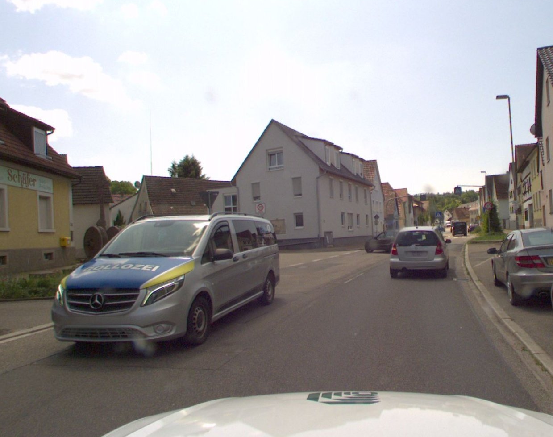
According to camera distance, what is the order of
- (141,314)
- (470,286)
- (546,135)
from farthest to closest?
1. (546,135)
2. (470,286)
3. (141,314)

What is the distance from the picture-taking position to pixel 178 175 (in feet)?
250

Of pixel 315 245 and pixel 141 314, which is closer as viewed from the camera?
pixel 141 314

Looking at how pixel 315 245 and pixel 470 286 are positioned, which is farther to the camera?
pixel 315 245

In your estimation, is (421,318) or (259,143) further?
(259,143)

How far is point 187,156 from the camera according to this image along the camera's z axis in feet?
263

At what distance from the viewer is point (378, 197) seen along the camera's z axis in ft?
179

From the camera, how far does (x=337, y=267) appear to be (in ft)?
57.2

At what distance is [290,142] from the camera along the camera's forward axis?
37.8 meters

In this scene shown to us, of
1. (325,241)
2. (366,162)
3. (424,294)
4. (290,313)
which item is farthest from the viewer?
(366,162)

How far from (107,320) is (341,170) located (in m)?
36.7

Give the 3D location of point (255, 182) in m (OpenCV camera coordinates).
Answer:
(-1.63, -3.20, 39.89)

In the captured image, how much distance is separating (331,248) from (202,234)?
26.1 meters

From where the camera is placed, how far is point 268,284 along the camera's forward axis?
29.9ft

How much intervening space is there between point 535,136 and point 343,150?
1915 centimetres

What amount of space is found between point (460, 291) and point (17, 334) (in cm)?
874

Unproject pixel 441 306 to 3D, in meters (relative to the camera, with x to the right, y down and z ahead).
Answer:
(3.27, 1.72, 8.12)

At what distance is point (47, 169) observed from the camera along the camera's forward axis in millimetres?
21827

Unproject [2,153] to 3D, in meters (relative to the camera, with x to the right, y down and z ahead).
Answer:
(-10.24, -2.42, 18.28)

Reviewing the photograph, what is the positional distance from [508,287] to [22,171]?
1993 cm

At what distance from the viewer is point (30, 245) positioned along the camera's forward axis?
2062cm

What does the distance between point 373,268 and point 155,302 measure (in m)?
11.9

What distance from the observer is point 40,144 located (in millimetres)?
22128
